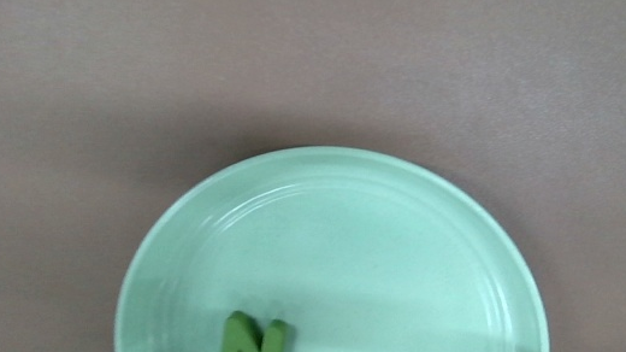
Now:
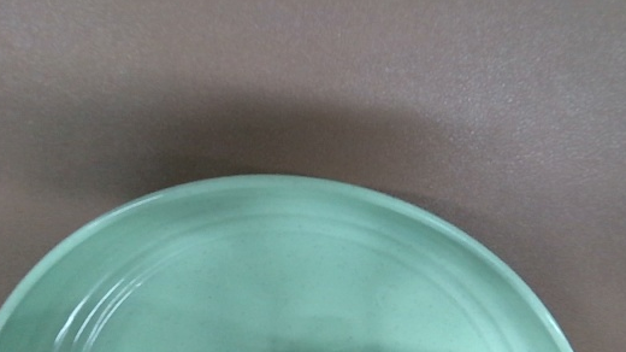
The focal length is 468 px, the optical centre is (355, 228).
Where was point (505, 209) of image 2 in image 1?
[485, 174]
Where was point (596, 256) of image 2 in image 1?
[551, 208]
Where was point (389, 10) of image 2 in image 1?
[405, 37]
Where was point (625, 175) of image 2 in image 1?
[570, 150]
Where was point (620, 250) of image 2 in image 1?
[568, 204]
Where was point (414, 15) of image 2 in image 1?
[422, 40]
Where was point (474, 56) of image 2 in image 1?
[464, 68]
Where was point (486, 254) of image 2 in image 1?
[468, 200]
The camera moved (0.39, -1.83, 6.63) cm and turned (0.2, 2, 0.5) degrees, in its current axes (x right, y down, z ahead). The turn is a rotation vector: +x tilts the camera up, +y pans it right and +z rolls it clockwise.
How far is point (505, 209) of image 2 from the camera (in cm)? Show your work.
Same point in image 1: (485, 174)
Lens distortion: small
With the camera's turn undone = (485, 174) rotated by (-0.2, -2, -0.5) degrees = (467, 175)
Shift in x = 467 - 505 = -38 px
Pixels from centre = 467 - 355 = 112 px
Depth = (focal length * move right - pixels from centre * move ahead) / shift = (468 * 0.39 - 112 * 6.63) / (-38) = (182.52 - 742.56) / (-38) = -560.04 / (-38) = 14.7 cm
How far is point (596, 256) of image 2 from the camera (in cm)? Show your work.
Same point in image 1: (551, 208)
Lens distortion: small
With the camera's turn undone = (551, 208) rotated by (-0.2, -2, -0.5) degrees = (532, 208)
Shift in x = 532 - 596 = -64 px
Pixels from centre = 532 - 355 = 177 px
Depth = (focal length * move right - pixels from centre * move ahead) / shift = (468 * 0.39 - 177 * 6.63) / (-64) = (182.52 - 1173.51) / (-64) = -990.99 / (-64) = 15.5 cm
